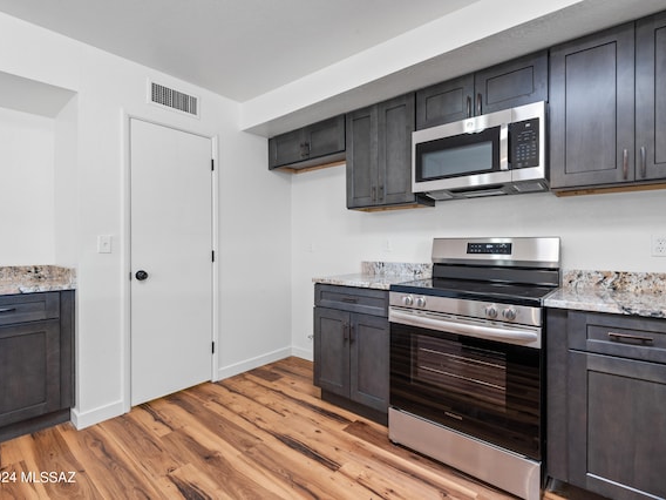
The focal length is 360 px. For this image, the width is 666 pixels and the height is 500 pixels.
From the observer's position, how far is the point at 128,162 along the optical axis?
8.61ft

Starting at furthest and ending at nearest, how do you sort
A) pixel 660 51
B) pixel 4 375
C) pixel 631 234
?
pixel 4 375, pixel 631 234, pixel 660 51

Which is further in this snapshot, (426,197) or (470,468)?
(426,197)

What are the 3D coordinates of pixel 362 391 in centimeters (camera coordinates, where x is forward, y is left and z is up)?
(240, -21, -95)

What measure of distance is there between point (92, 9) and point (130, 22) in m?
0.19

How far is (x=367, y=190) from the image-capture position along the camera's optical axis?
271cm

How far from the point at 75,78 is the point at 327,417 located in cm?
280

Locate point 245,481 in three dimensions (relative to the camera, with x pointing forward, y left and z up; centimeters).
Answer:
(184, 44, -118)

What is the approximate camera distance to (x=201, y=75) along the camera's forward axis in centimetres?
282

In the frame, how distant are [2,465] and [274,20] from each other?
2.91m

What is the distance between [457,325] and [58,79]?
2839 millimetres

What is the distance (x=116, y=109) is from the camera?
2573mm

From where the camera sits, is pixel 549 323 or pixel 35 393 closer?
pixel 549 323

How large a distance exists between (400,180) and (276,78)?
1.29 m

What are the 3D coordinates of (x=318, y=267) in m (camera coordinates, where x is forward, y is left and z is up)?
(3.56, 0.14, -0.17)

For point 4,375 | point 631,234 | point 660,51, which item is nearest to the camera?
point 660,51

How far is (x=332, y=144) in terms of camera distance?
117 inches

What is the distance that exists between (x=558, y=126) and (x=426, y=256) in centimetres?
125

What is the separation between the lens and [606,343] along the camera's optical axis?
1.47 meters

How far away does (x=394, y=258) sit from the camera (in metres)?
2.95

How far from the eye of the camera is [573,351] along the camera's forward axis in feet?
5.10

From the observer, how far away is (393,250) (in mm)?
2963
